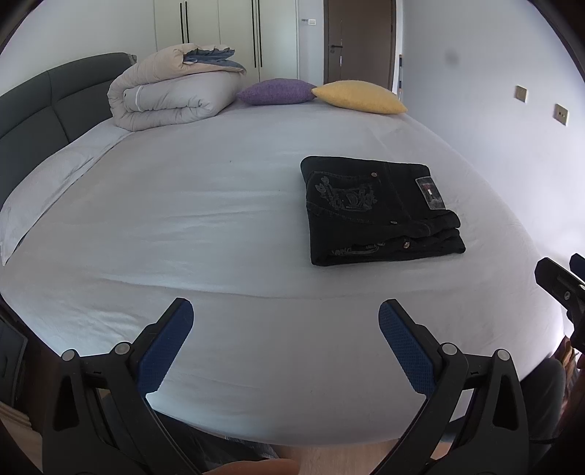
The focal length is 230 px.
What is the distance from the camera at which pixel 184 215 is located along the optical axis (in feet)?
1.283

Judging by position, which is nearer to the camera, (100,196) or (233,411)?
(233,411)

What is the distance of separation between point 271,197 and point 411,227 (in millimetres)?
253

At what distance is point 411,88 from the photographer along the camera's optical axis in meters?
2.270

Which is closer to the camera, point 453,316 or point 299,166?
point 453,316

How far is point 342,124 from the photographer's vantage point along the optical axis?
0.764m

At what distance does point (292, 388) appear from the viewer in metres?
0.189

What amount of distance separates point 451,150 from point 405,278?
2.226 feet

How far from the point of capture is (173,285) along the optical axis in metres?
0.278

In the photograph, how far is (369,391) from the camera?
0.181 metres

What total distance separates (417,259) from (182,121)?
103.9cm

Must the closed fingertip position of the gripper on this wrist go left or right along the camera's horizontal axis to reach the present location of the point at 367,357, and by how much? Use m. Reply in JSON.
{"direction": "right", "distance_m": 0.086}

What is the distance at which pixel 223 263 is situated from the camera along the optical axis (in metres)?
0.309

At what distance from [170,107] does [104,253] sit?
2.694 ft

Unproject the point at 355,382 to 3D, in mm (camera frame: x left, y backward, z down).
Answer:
(-69, -191, 149)

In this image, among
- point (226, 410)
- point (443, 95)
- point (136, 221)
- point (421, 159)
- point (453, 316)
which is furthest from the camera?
point (443, 95)

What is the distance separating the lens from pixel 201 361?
0.674 ft

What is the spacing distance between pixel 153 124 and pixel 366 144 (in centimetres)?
97.8

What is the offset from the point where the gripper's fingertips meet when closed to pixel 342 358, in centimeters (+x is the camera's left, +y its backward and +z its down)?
(-5.8, -8.1, 9.5)

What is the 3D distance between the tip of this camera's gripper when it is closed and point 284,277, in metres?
0.163

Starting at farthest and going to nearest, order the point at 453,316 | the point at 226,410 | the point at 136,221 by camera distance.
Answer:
1. the point at 136,221
2. the point at 453,316
3. the point at 226,410

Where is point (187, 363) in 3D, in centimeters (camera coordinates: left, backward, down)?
(11.1, -20.2, 13.8)

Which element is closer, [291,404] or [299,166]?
[291,404]

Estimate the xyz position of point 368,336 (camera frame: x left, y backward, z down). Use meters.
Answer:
(-0.091, -0.228, 0.113)

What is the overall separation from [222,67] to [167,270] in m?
1.057

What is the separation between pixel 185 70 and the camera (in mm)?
727

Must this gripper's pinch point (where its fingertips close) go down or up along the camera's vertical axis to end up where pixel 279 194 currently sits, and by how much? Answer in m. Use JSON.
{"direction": "up", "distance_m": 0.117}
